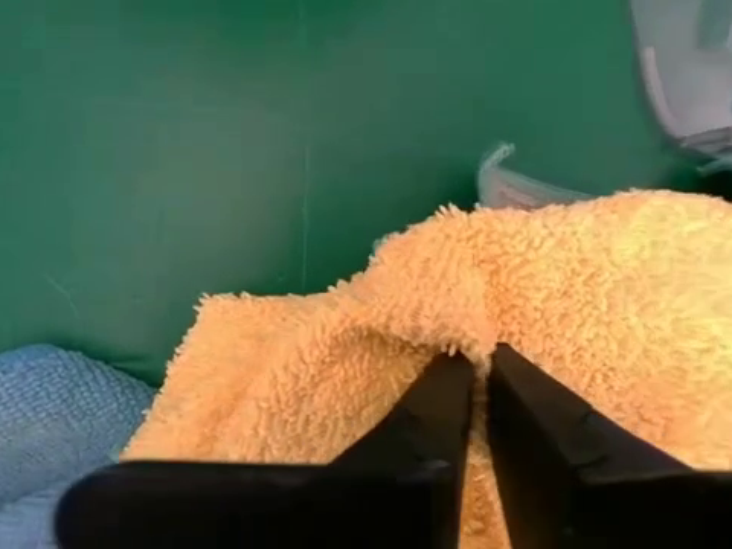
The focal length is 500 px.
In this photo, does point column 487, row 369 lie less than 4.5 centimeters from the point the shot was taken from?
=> Nope.
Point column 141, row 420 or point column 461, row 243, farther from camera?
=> Point column 141, row 420.
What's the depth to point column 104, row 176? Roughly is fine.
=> Approx. 15 centimeters.
